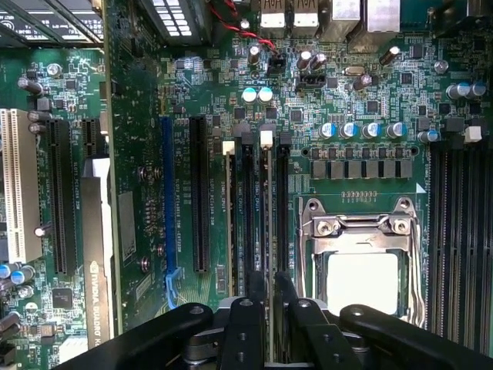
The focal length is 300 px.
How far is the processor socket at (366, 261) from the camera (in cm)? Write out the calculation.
Actual size ≈ 7.5 cm
Opposite edges: (298, 263), (419, 261)
Size in pixels = √((419 − 298)² + (263 − 261)²) = 121 px
Depth = focal length × actual size ÷ size in pixels = 300 × 7.5 ÷ 121 = 18.6 cm
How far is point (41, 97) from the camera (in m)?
0.177
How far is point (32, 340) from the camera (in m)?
0.186
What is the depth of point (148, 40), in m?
0.149
